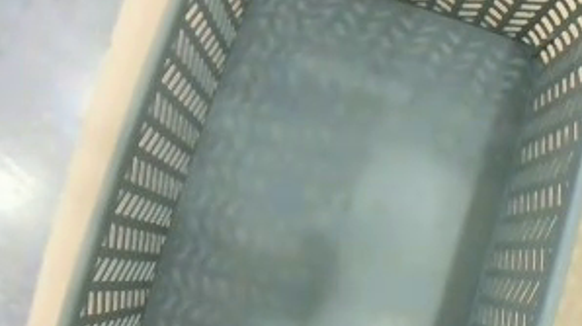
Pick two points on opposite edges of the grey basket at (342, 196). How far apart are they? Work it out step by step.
Actual size ≈ 22.5 cm
Edge pixels: (131, 125), (566, 263)
Size in pixels = √((566 − 131)² + (263 − 125)²) = 456 px
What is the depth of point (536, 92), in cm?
46.1
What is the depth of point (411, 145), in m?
0.458
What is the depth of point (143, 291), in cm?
42.1
